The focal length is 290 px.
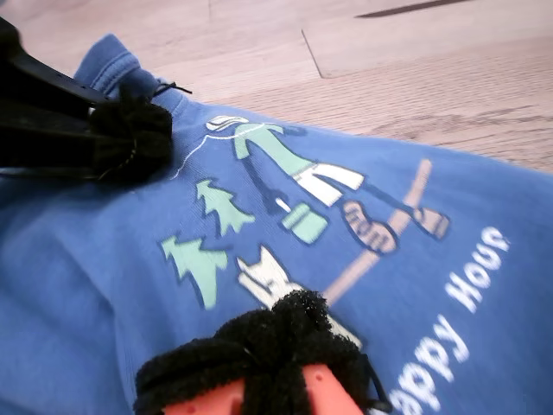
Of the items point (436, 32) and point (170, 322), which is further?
point (436, 32)

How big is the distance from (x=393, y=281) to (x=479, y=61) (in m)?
0.13

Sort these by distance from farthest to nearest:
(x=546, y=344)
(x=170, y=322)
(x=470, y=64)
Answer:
(x=470, y=64) > (x=170, y=322) > (x=546, y=344)

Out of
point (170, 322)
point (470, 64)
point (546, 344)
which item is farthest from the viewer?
point (470, 64)

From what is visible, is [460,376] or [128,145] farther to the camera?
[128,145]

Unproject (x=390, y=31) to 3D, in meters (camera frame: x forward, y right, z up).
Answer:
(0.161, 0.076, 0.096)

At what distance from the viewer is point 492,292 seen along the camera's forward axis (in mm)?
83

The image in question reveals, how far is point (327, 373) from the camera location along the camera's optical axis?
0.08m

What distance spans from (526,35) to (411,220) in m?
0.14

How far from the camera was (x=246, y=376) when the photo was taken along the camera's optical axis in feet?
0.25

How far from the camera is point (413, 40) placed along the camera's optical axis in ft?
0.51

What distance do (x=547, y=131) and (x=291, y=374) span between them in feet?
0.46

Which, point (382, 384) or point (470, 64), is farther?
point (470, 64)

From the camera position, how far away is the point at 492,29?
0.15m

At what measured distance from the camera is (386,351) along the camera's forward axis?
0.08 m

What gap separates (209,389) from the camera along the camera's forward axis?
7.3 centimetres

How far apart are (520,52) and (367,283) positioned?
5.76 inches

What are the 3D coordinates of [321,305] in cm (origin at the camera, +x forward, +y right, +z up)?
(8.8, 2.1, -2.9)

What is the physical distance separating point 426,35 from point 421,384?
16.5cm

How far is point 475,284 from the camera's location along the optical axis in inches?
3.33

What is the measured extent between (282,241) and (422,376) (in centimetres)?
5.4

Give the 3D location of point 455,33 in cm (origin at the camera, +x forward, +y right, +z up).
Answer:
(15.2, 10.7, 9.1)

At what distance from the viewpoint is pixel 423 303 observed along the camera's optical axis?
8.4 cm
